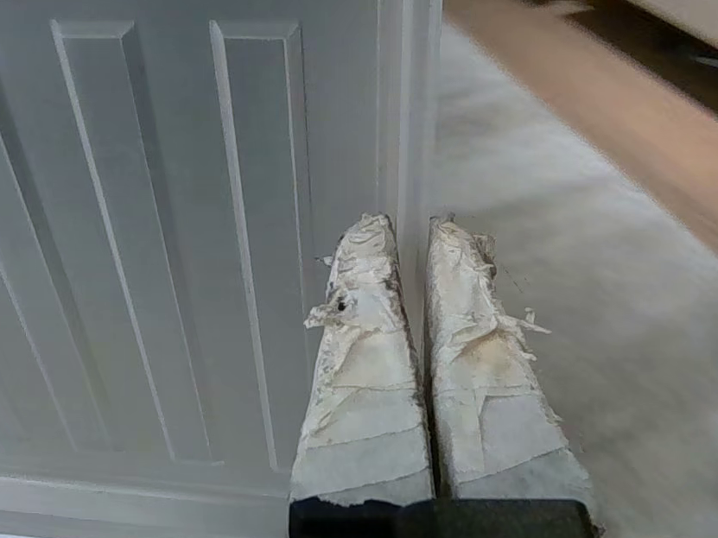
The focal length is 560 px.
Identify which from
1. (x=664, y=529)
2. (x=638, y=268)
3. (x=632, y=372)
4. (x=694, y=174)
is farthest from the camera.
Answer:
(x=694, y=174)

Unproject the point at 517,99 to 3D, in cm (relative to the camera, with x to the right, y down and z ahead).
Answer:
(37.9, -40.6, 132.9)

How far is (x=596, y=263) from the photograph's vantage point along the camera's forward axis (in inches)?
38.10

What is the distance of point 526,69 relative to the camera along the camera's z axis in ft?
4.667

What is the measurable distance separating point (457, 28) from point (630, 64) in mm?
478

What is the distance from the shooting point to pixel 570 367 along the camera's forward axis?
83.4cm

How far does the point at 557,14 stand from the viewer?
1.614 metres

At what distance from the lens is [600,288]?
929 mm

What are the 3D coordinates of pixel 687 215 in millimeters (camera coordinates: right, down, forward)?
(617, -101, 1037)

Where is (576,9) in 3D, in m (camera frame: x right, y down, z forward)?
(0.640, -0.761, 1.621)

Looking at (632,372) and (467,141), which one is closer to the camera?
(632,372)

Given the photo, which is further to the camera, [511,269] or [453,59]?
[453,59]

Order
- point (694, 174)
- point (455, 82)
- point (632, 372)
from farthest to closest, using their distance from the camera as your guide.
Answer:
1. point (455, 82)
2. point (694, 174)
3. point (632, 372)

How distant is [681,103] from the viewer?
127.9cm

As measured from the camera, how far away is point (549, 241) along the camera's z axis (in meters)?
1.009

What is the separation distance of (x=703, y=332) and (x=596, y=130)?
54.9cm

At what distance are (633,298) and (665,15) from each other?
2.807 ft

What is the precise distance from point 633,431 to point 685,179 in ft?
1.958

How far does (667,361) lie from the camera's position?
83.1 centimetres

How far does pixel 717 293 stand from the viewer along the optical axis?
0.909m

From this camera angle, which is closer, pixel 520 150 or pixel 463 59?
pixel 520 150

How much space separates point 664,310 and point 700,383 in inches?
5.26

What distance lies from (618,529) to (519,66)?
44.72 inches
